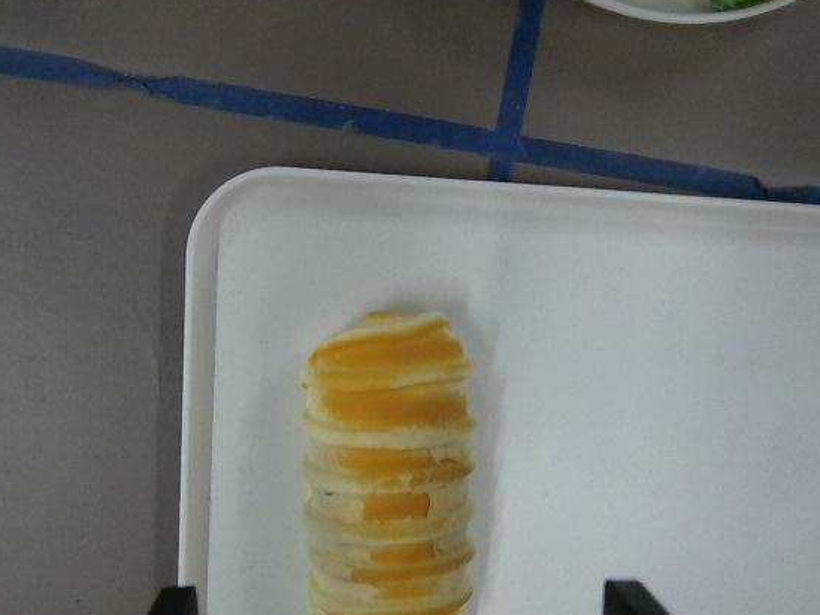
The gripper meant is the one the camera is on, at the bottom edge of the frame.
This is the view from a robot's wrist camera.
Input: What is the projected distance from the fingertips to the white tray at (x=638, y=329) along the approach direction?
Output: 13.2 centimeters
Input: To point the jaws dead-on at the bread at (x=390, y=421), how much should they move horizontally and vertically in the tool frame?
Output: right 0.4 centimeters, up 2.5 centimeters
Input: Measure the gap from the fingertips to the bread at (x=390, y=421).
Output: 9.4 centimeters
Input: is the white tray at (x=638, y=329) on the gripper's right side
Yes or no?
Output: yes
